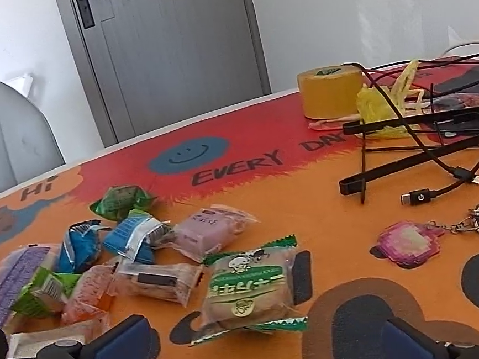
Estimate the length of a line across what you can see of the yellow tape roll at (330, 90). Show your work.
Physical size ≈ 7.2 cm
Edges: (301, 98), (361, 87)
Size in the image = √((361 − 301)² + (98 − 87)²) = 61 px
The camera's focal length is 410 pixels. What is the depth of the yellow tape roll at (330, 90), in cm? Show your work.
Distance = focal length × physical size ÷ size in the image = 410 × 7.2 ÷ 61 = 48.4 cm
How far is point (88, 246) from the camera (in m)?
0.301
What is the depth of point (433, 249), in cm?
25.2
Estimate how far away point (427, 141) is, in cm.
38.3
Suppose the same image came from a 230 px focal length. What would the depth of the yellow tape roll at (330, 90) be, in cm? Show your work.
Distance = focal length × physical size ÷ size in the image = 230 × 7.2 ÷ 61 = 27.1 cm
